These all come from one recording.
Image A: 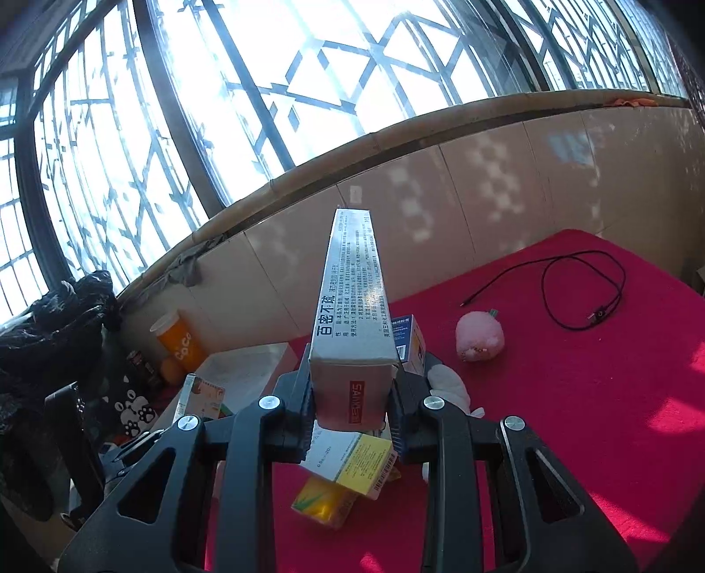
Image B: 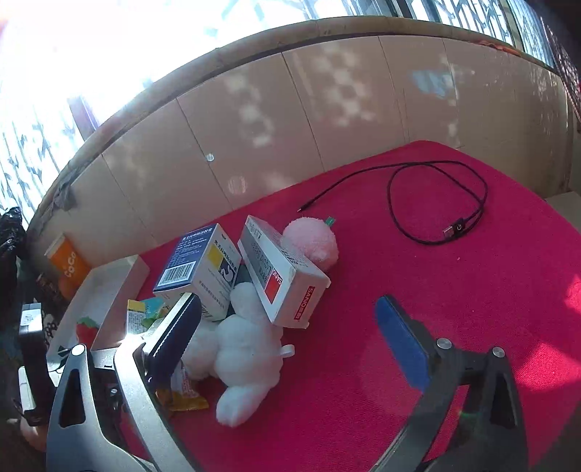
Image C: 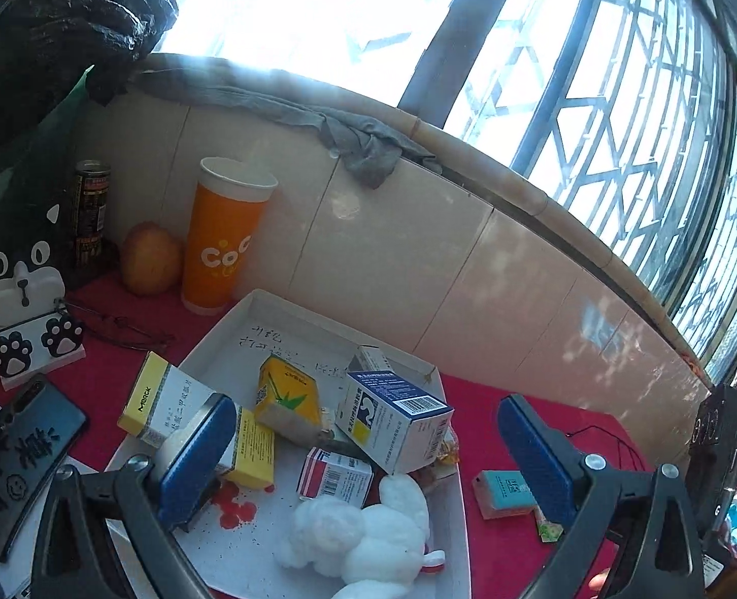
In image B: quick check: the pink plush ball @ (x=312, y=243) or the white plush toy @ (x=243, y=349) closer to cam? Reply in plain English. That would be the white plush toy.
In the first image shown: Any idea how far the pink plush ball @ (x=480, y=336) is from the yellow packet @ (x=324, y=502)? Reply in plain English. Somewhere around 9.7 inches.
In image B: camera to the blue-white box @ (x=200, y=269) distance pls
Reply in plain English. Maybe 6.7 inches.
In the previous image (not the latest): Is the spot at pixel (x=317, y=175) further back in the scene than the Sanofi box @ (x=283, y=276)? yes
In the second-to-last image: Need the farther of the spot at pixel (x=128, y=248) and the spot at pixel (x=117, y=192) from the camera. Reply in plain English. The spot at pixel (x=128, y=248).
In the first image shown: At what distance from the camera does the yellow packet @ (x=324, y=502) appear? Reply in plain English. Roughly 7.7 inches.
